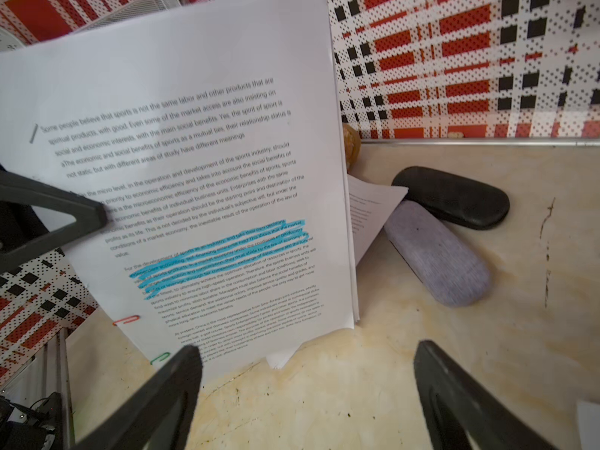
Which way is the orange-red paperclip from the fingertips, left or right, and how far? [mm] Reply in plain English. With respect to the gripper tips, the lateral displacement of the orange-red paperclip is 154 mm left.
Robot, how far forward along the tool axis is the orange-red paperclip from your fingertips? [mm] Reply in plain English. For the fingertips to be even with the orange-red paperclip, the arm must advance 94 mm.
how far is the grey case seen at (437, 252) away from the gripper tips
[mm] Reply in plain English. Measured from the fingertips, the grey case seen at (437, 252) is 256 mm away.
How far are the pincers' tips from the black case seen at (453, 197)? [mm] Reply in plain English. The Euclidean distance from the gripper fingertips to the black case seen at (453, 197) is 331 mm.
